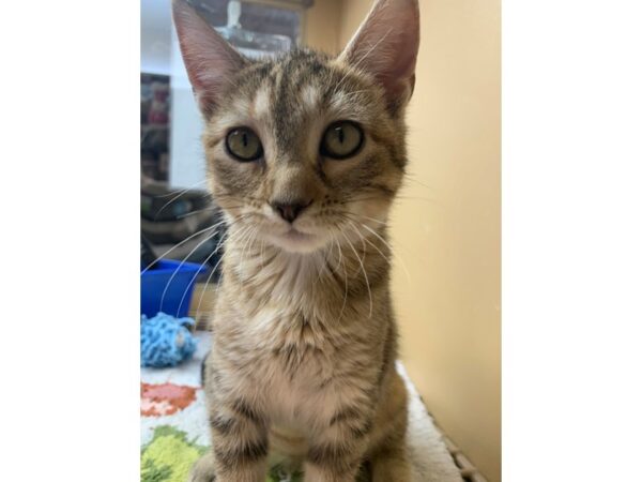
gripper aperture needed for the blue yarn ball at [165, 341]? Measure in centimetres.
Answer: approx. 7 centimetres
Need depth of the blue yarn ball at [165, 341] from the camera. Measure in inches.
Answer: approx. 41 inches
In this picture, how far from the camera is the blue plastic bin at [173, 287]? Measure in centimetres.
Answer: approx. 111 centimetres
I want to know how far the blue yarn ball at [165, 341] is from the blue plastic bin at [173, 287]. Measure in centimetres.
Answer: approx. 10 centimetres
